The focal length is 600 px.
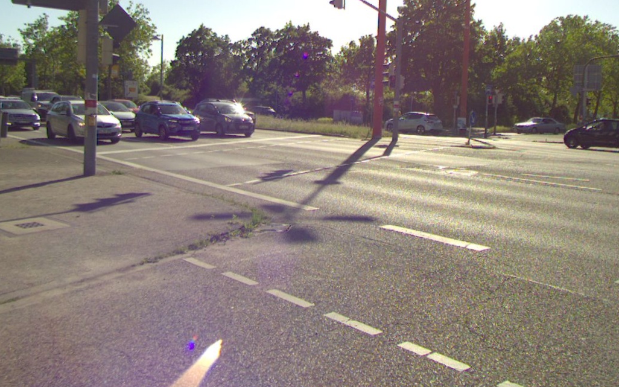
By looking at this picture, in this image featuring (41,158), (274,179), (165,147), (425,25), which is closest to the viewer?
(274,179)

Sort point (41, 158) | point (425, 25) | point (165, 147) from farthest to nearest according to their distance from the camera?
point (425, 25) → point (165, 147) → point (41, 158)

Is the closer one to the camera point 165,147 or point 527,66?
point 165,147

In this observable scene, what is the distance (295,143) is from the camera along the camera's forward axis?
22042mm

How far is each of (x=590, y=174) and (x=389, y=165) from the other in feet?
15.6

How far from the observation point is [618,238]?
25.3ft

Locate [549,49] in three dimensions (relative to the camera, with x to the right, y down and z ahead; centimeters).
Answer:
(2431, -1416, 6148)

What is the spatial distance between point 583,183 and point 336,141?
11.8 m

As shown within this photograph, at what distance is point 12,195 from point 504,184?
9401mm

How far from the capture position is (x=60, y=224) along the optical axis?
726 centimetres

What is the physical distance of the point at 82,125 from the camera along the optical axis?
66.2ft

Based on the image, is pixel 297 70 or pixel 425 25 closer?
pixel 425 25

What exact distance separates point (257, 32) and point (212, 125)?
5263 centimetres

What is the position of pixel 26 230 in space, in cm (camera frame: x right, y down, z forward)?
(-332, 42, 690)

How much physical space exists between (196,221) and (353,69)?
188 ft

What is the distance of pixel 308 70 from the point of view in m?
74.4

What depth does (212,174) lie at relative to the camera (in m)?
13.0

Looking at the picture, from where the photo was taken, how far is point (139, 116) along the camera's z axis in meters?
24.8

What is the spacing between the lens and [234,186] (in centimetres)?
1119

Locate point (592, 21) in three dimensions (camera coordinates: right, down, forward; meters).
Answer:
(33.58, -19.77, 72.02)

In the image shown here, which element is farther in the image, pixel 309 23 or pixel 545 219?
pixel 309 23

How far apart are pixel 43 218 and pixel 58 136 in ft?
56.9

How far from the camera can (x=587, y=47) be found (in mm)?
58560
